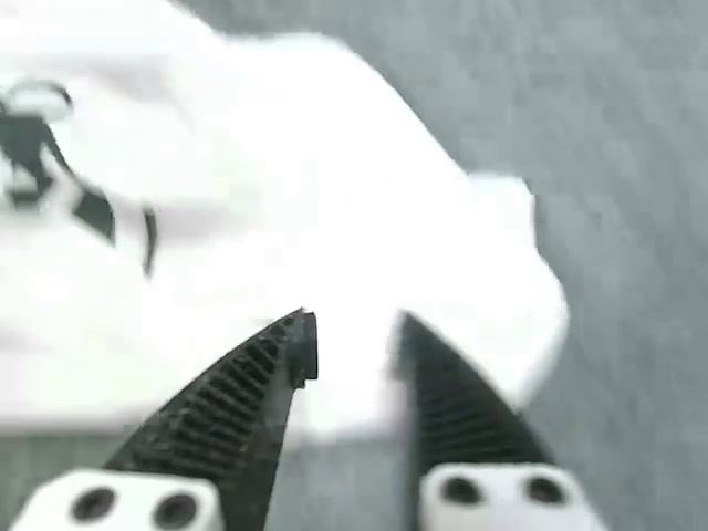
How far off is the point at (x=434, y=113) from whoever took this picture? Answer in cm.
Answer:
18.4
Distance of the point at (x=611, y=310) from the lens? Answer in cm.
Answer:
18.9
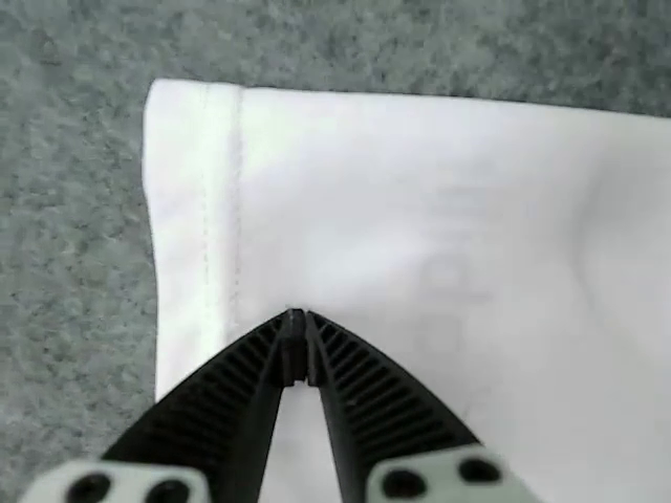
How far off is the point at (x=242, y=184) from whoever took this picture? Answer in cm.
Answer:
12.4
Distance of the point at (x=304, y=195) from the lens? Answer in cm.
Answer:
12.5
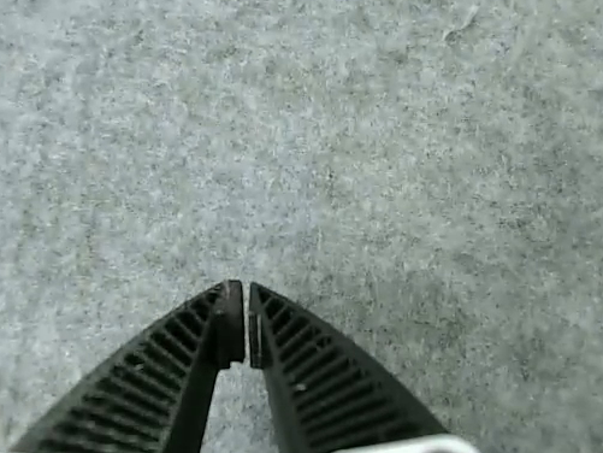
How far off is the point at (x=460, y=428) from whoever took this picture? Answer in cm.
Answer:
14.9
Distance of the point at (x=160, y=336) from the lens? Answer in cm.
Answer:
10.5
